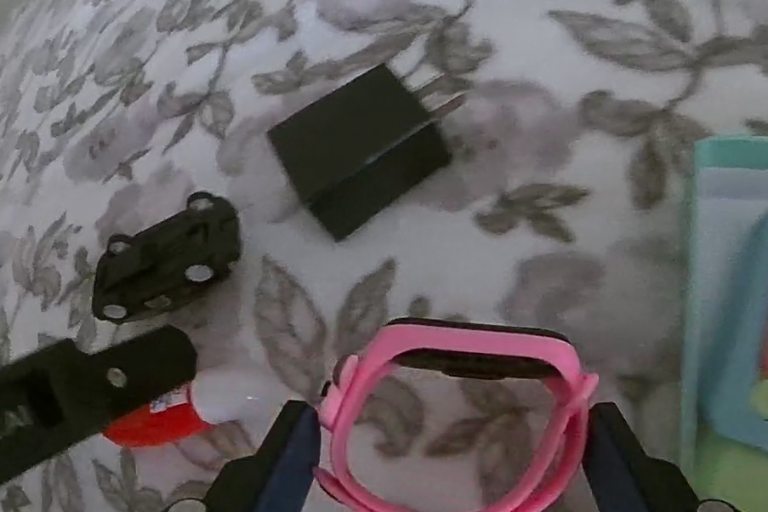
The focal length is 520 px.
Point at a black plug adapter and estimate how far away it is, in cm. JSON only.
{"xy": [364, 154], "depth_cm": 16.0}
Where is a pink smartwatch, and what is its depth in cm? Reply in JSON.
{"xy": [459, 430], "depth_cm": 14.8}
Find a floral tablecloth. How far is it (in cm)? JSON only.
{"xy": [606, 31], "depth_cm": 18.4}
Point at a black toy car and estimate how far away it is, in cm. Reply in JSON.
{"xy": [168, 260], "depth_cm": 17.4}
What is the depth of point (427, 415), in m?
0.152
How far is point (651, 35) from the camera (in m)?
0.179
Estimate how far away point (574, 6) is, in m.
0.194
